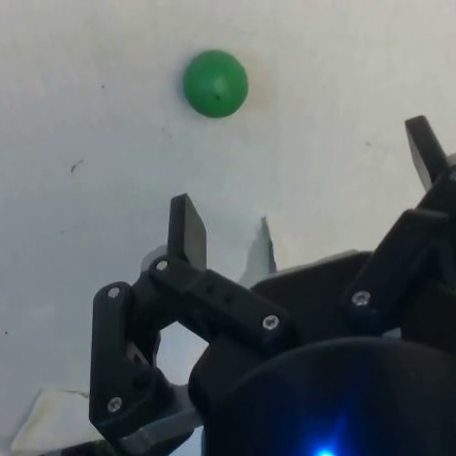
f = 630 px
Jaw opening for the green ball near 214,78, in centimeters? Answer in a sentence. The green ball near 214,78 has a width of 4.2 cm.
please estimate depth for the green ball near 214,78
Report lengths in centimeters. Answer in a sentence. Seen from the camera, the green ball near 214,78 lies at a depth of 40.7 cm.
